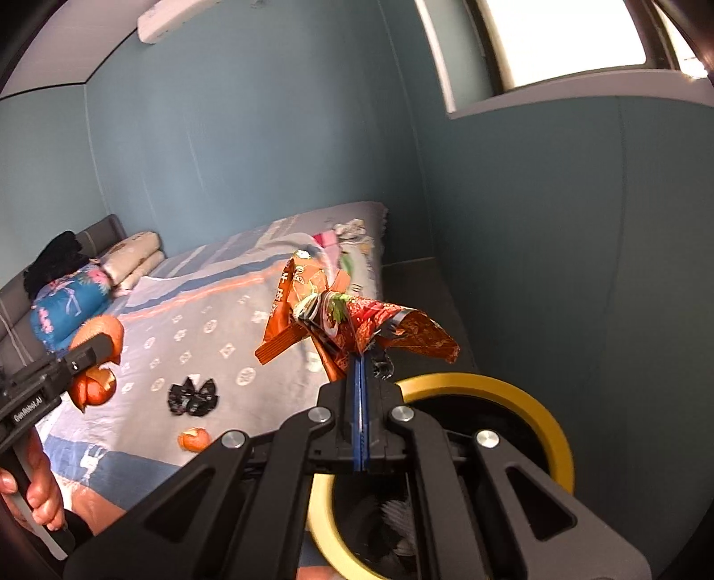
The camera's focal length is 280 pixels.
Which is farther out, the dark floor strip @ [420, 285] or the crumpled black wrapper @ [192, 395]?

the dark floor strip

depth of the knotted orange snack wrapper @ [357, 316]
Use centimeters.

12.2 cm

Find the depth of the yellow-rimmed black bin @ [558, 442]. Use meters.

0.194 m

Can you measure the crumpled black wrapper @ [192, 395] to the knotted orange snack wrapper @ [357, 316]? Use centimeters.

49.8 cm

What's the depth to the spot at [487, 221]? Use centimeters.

61.2 cm

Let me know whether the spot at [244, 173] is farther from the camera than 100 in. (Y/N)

N

